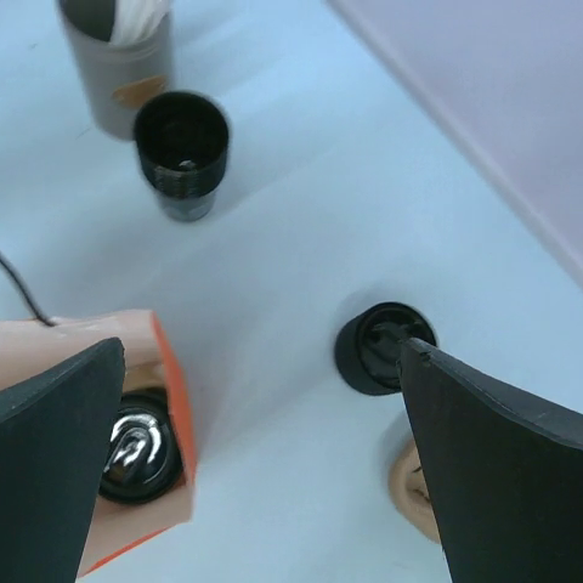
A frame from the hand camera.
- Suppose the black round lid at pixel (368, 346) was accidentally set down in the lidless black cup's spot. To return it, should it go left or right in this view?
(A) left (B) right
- B
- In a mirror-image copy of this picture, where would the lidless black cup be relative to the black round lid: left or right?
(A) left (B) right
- B
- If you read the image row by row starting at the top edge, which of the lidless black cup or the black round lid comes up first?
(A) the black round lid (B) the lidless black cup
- B
